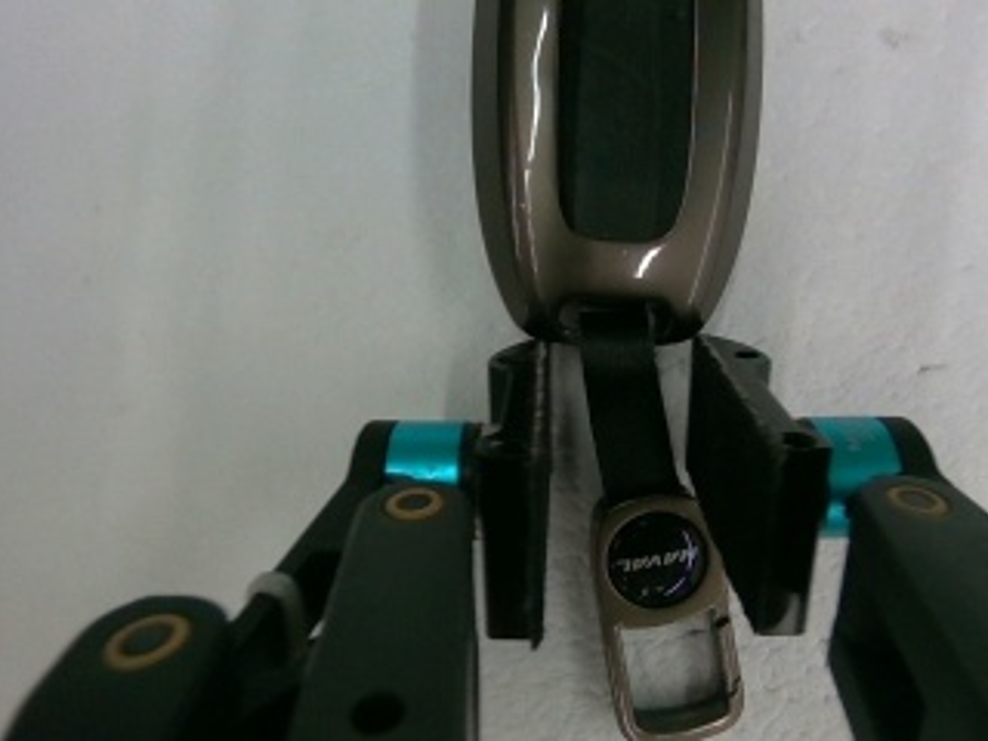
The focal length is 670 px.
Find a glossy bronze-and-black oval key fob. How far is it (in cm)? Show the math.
Position in the image: (615, 159)
Endpoints: (477, 171), (751, 171)
Size in pixels = 751 - 477 = 274 px
Actual size ≈ 3.9 cm
Distance from the camera = focal length · actual size / size in pixels = 670 · 3.9 / 274 = 9.5 cm
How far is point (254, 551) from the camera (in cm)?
10.9
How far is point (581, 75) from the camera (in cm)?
9.1
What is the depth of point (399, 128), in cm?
10.6
